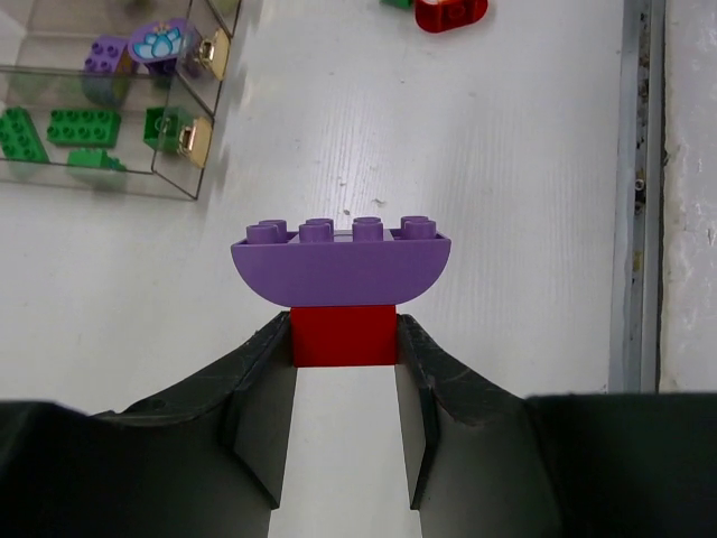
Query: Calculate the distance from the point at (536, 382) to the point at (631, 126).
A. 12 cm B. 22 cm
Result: B
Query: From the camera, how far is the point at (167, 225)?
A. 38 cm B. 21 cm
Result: A
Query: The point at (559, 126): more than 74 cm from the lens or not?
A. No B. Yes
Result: A
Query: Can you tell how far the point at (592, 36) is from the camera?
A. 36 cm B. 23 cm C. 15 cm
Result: A
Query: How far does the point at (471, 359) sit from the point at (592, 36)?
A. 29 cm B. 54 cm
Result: A
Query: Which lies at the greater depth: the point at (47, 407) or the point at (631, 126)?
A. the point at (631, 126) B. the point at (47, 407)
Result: A
